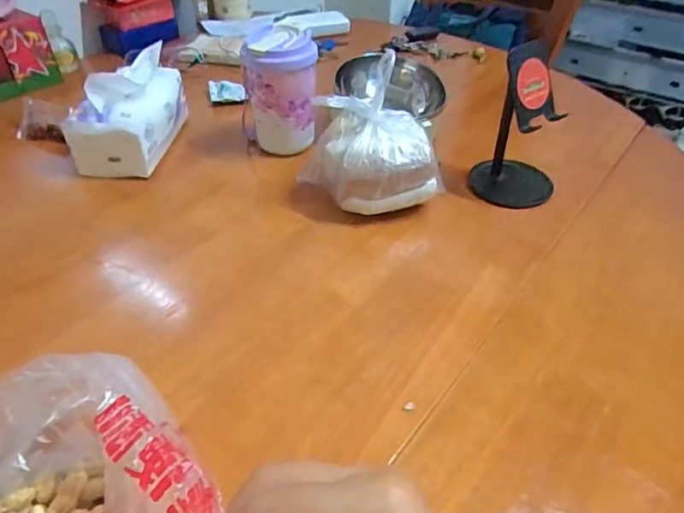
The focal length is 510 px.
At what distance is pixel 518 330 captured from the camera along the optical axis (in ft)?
1.460

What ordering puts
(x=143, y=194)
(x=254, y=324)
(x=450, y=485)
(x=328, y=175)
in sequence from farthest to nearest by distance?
(x=143, y=194) > (x=328, y=175) > (x=254, y=324) > (x=450, y=485)

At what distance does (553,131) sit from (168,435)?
2.107 feet

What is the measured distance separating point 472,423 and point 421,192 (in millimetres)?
255

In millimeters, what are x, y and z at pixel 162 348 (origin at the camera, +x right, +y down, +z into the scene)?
(-146, 75, 420)

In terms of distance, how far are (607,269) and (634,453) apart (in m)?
0.200

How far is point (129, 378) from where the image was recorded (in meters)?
0.303

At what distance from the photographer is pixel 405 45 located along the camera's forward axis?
3.232 ft

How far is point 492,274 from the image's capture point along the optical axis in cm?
50.0

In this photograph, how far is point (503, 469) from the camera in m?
0.350

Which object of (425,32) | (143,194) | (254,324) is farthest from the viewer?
(425,32)

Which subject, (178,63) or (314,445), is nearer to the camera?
(314,445)

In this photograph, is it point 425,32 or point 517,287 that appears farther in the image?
point 425,32

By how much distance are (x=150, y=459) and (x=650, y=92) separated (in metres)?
2.770

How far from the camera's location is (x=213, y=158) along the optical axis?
2.249 ft

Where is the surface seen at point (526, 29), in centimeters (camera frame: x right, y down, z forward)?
(42.2, -52.0, 117.9)

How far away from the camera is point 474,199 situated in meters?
0.600

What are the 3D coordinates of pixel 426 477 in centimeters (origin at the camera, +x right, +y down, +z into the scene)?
(5.6, 14.8, 34.5)

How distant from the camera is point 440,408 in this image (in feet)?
1.260

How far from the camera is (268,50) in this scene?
587 millimetres

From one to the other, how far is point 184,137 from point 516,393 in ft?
1.838

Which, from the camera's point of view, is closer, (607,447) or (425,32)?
(607,447)

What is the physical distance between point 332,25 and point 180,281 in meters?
0.709
